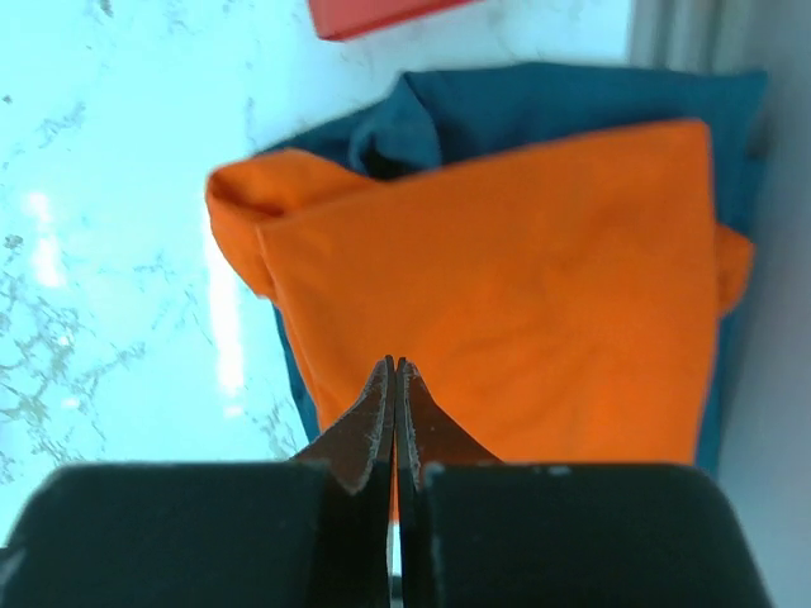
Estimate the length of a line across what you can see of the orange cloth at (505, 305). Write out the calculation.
Physical size ≈ 22.9 cm
Endpoints: (285, 322), (742, 287)
Size in the image = √((742 − 285)² + (322 − 287)²) = 458 px
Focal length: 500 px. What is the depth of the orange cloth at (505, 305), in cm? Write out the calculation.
Distance = focal length × physical size ÷ size in the image = 500 × 22.9 ÷ 458 = 25.0 cm
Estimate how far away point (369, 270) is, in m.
0.21
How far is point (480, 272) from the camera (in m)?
0.22
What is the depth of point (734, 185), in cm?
24.5
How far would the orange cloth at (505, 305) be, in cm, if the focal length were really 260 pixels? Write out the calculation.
Distance = focal length × physical size ÷ size in the image = 260 × 22.9 ÷ 458 = 13.0 cm
